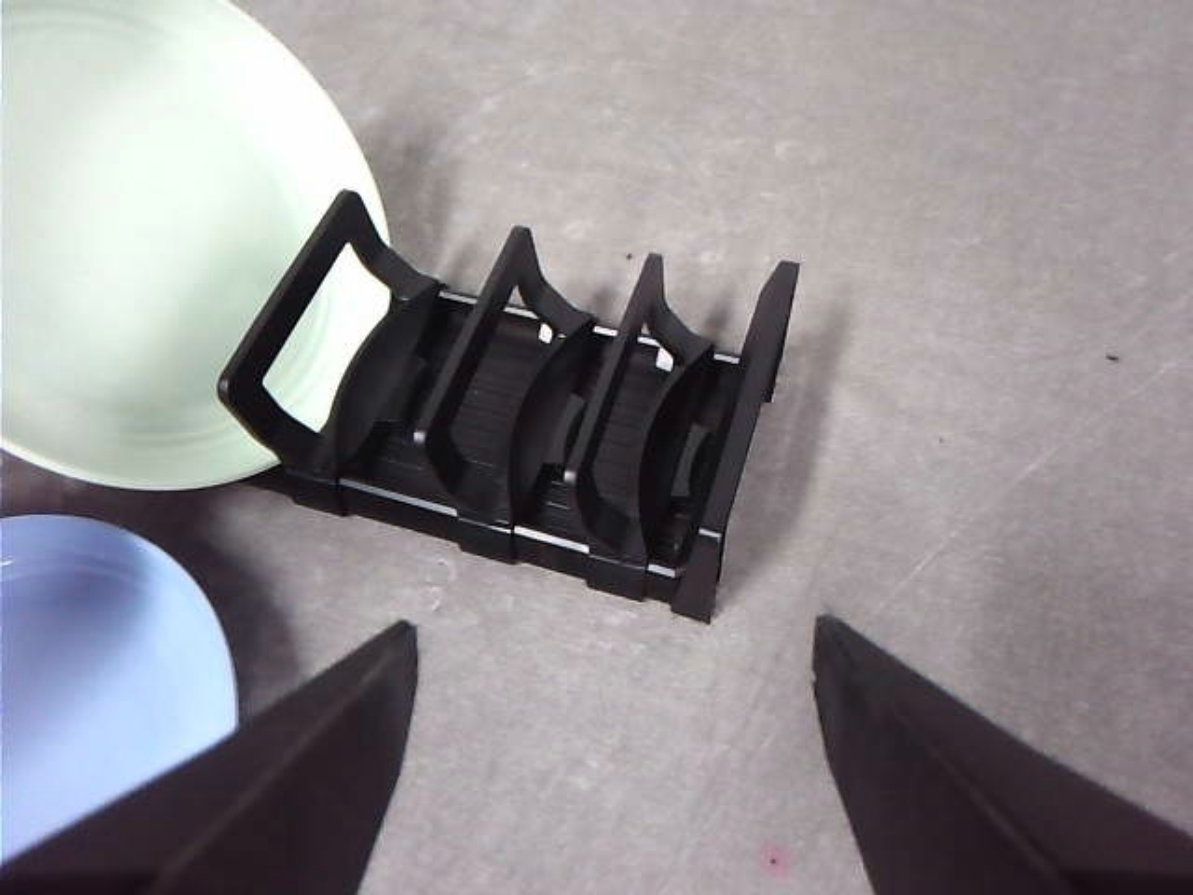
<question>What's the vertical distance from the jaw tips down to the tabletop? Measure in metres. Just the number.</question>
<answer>0.197</answer>
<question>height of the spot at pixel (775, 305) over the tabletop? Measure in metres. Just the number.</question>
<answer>0.077</answer>
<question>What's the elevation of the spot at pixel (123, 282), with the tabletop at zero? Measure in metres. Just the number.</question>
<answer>0.075</answer>
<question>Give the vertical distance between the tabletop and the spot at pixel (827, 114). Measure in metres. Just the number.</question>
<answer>0.000</answer>
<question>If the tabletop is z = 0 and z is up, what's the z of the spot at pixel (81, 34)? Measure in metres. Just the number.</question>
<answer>0.133</answer>
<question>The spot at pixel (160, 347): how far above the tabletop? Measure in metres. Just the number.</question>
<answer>0.057</answer>
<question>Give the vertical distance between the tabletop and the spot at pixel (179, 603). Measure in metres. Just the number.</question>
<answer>0.021</answer>
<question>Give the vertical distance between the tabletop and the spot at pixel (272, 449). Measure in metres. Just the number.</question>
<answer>0.042</answer>
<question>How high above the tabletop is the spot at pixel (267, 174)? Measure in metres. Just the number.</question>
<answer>0.063</answer>
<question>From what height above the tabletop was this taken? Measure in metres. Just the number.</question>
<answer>0.318</answer>
